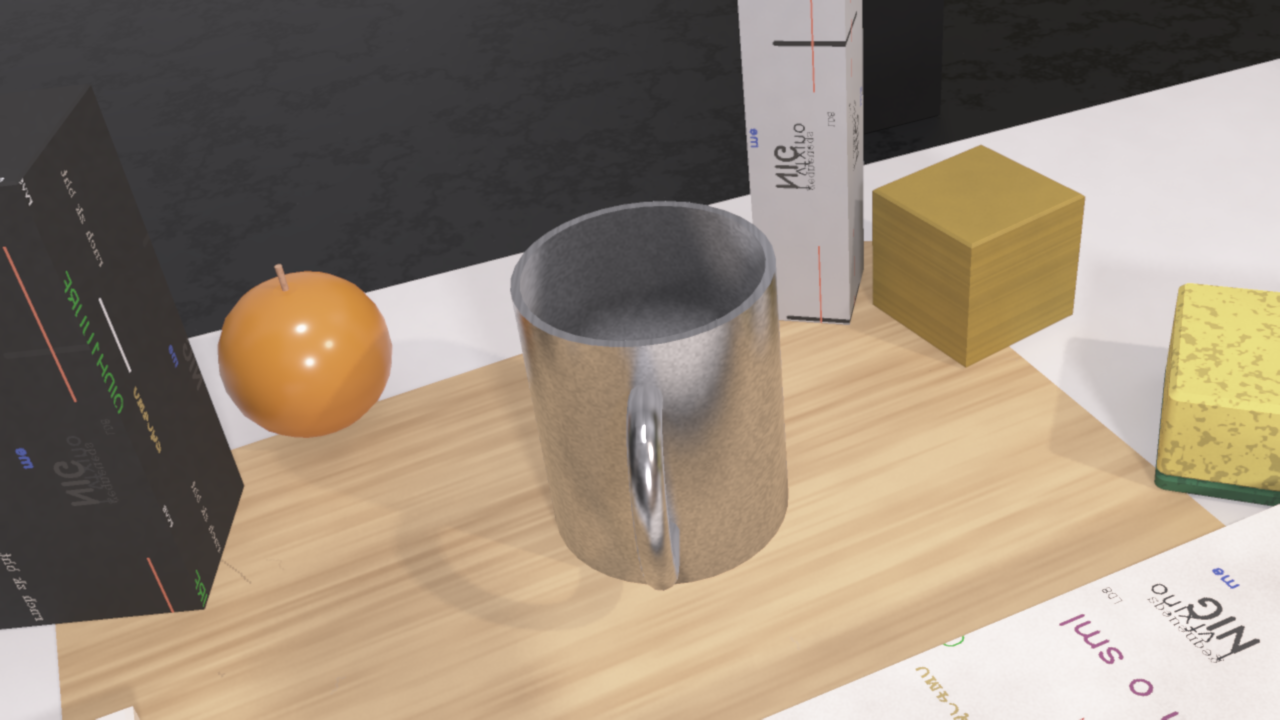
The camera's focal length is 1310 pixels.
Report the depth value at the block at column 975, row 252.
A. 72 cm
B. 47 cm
B. 47 cm
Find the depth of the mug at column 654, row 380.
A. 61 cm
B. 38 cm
B. 38 cm
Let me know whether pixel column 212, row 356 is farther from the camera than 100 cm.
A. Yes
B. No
B. No
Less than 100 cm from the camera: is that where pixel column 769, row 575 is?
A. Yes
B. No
A. Yes
